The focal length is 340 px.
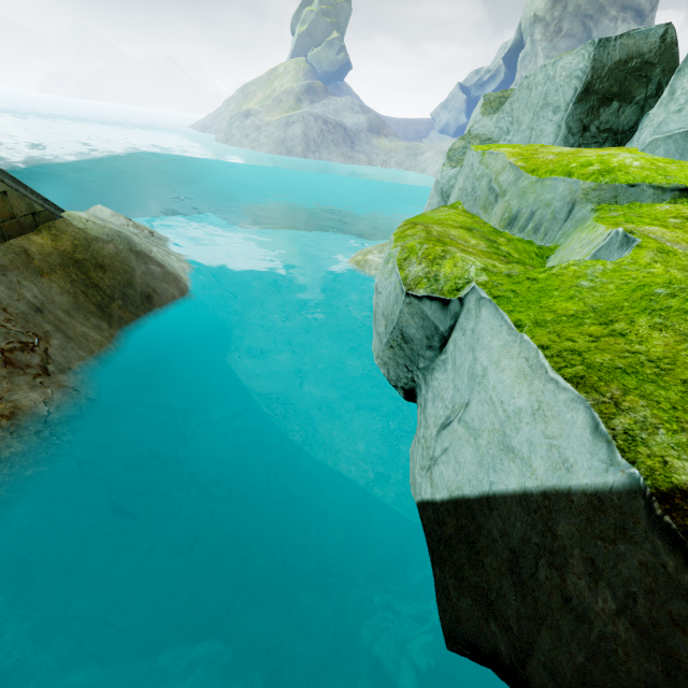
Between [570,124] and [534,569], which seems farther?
[570,124]

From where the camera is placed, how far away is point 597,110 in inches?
207

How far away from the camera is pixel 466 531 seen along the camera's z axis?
2232 millimetres

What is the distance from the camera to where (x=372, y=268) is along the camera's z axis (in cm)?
933

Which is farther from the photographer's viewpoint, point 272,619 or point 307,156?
point 307,156

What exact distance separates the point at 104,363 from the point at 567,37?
2318 inches

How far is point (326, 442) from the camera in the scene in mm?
4922

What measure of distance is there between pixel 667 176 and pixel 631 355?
113 inches

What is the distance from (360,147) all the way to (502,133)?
40.0m

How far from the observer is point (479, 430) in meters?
2.10

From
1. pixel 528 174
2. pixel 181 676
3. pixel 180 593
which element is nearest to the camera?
pixel 181 676

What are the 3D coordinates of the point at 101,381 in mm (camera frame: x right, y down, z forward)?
(-3358, 514, 4766)

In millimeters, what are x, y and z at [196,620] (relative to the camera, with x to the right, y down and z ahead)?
(-1282, 2400, 2982)

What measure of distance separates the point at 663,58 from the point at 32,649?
985 centimetres

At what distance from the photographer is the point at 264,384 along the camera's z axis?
19.1 feet

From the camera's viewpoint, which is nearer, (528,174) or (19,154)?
(528,174)

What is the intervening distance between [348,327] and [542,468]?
6.46 metres

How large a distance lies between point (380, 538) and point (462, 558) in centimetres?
182

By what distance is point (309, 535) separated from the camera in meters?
3.78

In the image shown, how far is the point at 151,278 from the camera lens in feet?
20.8

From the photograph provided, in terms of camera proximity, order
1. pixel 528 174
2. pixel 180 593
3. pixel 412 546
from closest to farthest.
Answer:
pixel 180 593 < pixel 412 546 < pixel 528 174

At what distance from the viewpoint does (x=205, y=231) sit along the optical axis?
1198cm

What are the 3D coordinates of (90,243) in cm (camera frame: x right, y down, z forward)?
(-420, -167, 571)
